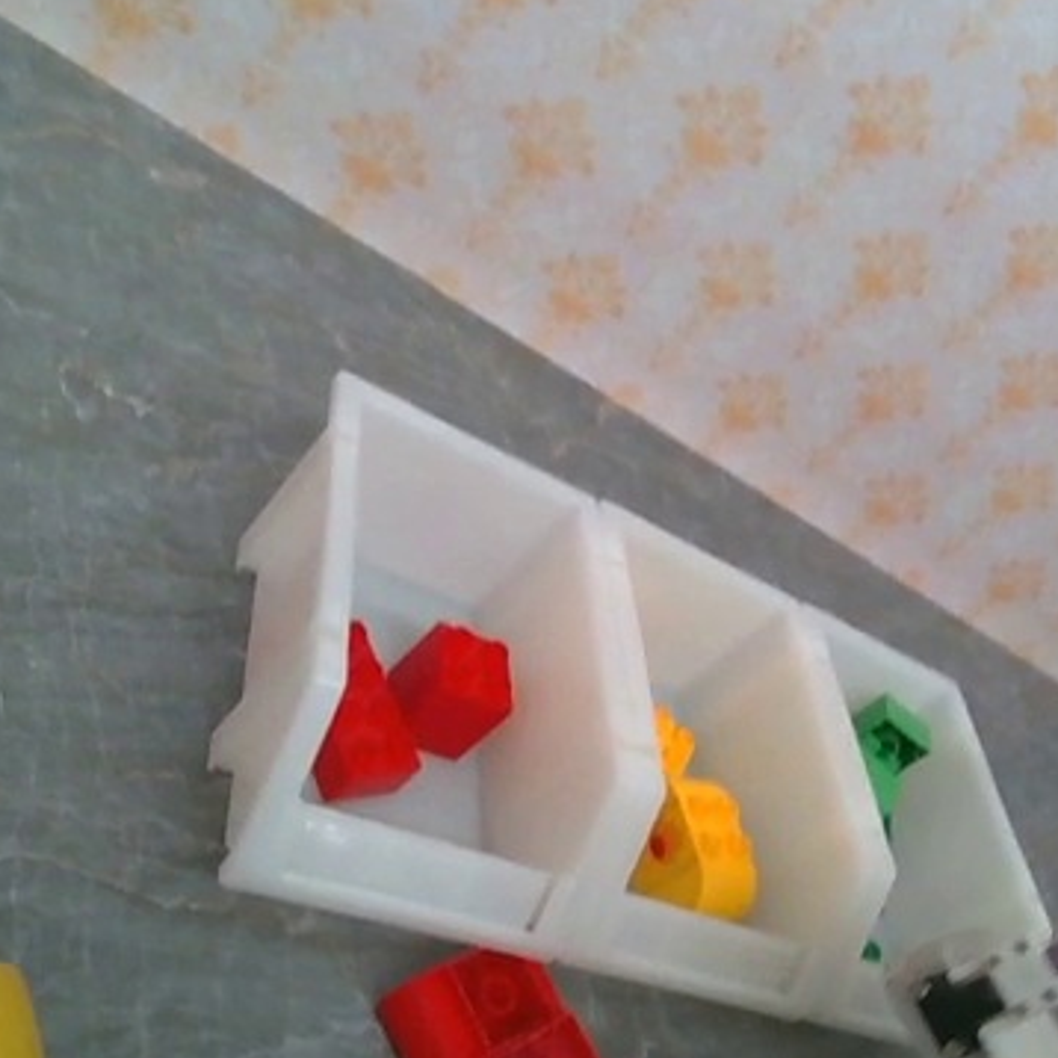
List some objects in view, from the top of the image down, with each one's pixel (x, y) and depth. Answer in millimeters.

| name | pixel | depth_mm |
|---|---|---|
| white divided tray | [397, 518] | 465 |
| red toy brick | [453, 687] | 423 |
| green toy brick | [891, 737] | 570 |
| yellow toy brick | [675, 743] | 533 |
| red toy brick | [367, 746] | 401 |
| yellow toy brick | [698, 855] | 450 |

